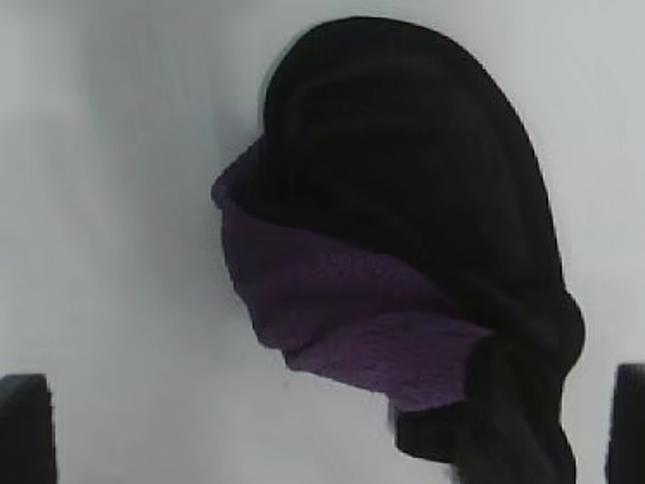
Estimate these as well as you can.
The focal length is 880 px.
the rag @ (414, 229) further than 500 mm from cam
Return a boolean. False
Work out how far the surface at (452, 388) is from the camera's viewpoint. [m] 0.271
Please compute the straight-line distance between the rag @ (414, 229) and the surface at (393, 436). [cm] 6.8
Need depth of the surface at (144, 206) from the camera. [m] 0.316
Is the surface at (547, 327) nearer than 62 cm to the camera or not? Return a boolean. True
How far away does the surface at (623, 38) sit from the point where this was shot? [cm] 27.1
